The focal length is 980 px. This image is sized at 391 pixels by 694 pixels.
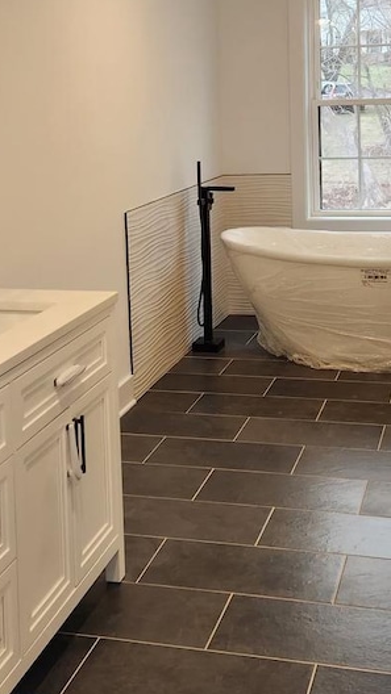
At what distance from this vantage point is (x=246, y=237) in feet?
17.8

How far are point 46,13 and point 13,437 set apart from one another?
6.19ft

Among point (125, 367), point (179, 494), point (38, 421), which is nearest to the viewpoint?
point (38, 421)

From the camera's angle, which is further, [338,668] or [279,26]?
[279,26]

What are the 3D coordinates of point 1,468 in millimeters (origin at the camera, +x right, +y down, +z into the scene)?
(-434, 266, 2293)

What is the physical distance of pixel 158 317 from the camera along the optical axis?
500 cm

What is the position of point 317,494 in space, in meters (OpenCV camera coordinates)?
(0.44, 0.52, 3.64)

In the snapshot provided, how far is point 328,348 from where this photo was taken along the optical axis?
5106mm

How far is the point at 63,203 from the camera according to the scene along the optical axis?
12.4 ft

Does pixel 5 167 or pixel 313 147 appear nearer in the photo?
pixel 5 167

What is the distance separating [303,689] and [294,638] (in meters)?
0.22

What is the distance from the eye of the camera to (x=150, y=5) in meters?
4.68

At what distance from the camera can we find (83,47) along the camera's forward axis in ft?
12.8

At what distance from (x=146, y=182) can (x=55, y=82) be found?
3.67 ft

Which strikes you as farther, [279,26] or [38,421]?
[279,26]

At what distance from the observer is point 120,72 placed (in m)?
4.32

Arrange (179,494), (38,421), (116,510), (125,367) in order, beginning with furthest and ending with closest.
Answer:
(125,367) > (179,494) > (116,510) > (38,421)

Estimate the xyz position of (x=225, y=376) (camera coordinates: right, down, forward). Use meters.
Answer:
(0.15, 0.14, 5.02)

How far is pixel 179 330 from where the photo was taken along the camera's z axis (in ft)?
17.6

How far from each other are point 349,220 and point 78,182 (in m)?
2.49

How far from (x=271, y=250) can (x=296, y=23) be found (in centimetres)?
167

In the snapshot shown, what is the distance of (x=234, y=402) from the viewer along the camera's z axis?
4625 millimetres

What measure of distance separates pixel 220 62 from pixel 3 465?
421 cm
